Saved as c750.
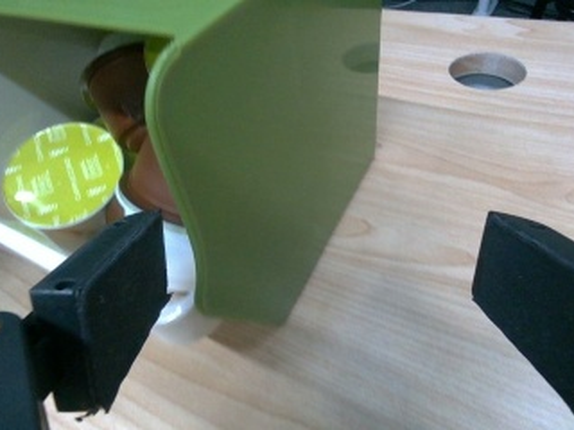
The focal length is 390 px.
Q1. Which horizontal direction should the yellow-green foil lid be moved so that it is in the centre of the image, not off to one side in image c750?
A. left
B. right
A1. B. right

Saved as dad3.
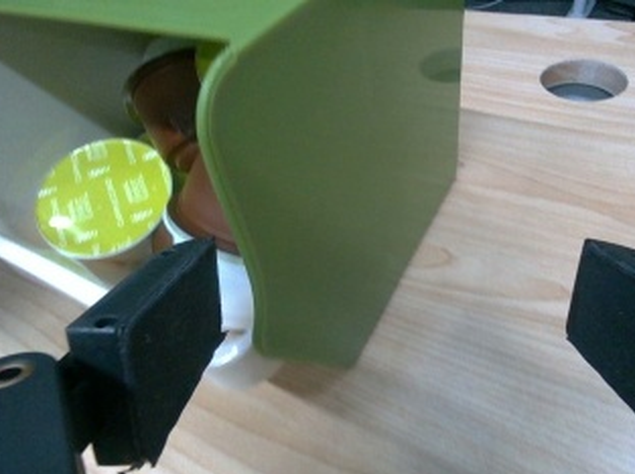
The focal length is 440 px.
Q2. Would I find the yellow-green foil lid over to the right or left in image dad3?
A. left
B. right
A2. A. left

